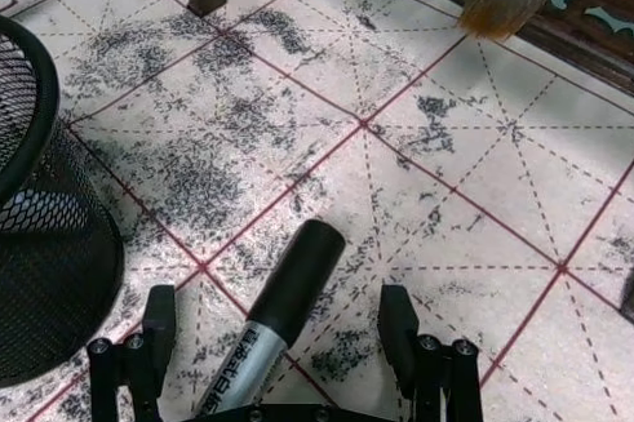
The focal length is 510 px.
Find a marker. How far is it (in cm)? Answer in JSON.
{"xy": [284, 305], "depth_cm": 17.5}
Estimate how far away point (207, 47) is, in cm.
27.6
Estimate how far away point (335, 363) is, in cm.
17.8
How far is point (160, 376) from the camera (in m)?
0.136
